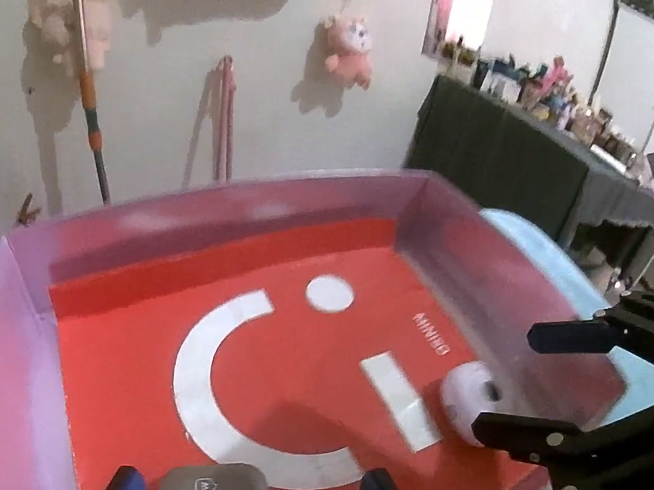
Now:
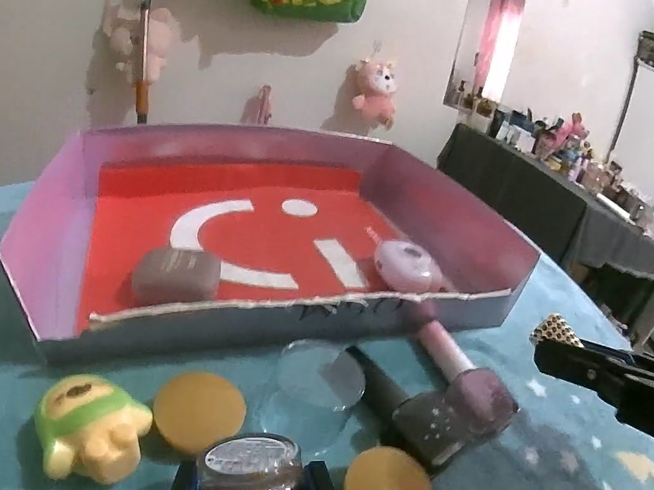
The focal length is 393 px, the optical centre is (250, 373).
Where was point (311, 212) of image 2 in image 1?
[346, 301]
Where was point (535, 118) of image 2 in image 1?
[517, 65]
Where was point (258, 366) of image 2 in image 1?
out of view
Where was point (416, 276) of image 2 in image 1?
hidden
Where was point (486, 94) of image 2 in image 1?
[466, 44]
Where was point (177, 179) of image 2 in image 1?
[161, 277]
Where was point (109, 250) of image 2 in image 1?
[99, 443]
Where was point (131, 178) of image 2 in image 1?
[96, 288]
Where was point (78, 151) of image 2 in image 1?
[12, 273]
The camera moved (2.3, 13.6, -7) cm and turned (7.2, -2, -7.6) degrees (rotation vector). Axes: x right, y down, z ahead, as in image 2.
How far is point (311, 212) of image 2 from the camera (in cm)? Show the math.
Same point in image 1: (346, 301)
Lens distortion: too large to triangulate
Depth by eye ≈ 32.8 cm
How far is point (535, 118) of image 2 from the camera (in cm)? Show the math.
Same point in image 1: (517, 65)
Lens distortion: too large to triangulate
Depth by eye ≈ 109.1 cm
